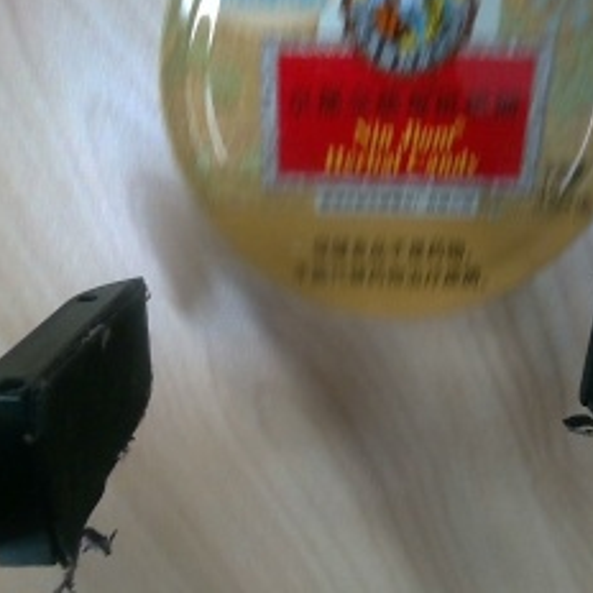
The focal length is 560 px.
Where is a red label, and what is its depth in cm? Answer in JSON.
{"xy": [374, 126], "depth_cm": 9.8}
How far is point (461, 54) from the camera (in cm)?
9.3
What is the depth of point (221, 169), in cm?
10.1
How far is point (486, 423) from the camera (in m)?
0.126
